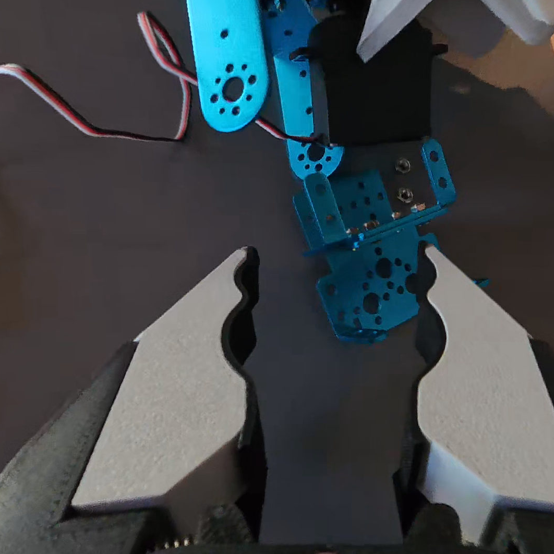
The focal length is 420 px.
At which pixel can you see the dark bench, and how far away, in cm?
(28, 192), 16.8 cm

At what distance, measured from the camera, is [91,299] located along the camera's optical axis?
15.8cm

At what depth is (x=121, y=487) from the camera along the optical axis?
0.223 feet

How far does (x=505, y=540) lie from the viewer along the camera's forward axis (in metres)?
0.06

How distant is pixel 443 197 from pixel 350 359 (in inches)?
2.81

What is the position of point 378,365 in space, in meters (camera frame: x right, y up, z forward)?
(0.041, -0.035, 0.158)

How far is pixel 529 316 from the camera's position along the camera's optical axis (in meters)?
0.17

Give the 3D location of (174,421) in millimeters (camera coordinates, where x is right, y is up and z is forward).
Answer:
(-17, -26, 78)

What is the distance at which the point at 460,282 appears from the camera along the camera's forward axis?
105 millimetres

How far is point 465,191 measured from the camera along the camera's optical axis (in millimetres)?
187

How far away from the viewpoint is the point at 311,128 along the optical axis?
0.16 meters

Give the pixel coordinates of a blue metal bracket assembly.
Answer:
[372, 219]

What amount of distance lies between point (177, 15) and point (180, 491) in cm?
20.3

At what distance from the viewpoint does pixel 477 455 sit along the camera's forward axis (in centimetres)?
6.3
